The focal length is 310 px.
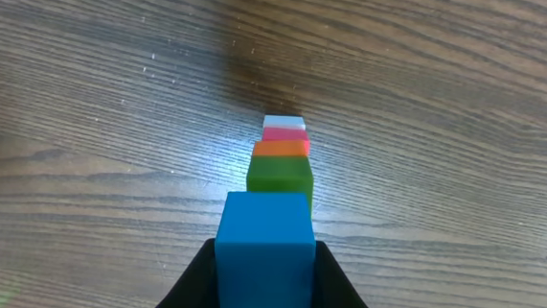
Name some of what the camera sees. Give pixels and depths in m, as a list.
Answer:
- blue cube [266, 237]: 0.083 m
- green cube [281, 181]: 0.118 m
- table [76, 101]: 0.213 m

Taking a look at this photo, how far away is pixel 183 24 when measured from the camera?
0.199 m

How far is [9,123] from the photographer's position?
218 mm

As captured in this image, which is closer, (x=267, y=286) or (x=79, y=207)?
(x=267, y=286)

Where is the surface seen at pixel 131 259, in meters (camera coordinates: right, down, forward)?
(-0.115, 0.086, 0.249)

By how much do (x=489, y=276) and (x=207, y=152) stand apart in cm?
24.1

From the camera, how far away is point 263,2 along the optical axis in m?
0.196

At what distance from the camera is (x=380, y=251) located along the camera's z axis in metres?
0.244

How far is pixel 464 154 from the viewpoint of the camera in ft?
0.728

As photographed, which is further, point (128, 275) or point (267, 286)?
point (128, 275)

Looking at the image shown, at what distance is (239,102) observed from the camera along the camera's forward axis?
21.3 centimetres

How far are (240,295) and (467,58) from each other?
210mm

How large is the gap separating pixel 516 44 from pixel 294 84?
0.141 meters

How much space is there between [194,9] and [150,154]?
103mm

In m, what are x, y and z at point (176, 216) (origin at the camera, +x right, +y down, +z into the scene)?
(-0.074, 0.048, 0.238)

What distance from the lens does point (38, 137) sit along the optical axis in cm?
22.1

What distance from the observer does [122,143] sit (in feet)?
0.727

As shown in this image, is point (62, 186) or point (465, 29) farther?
point (62, 186)
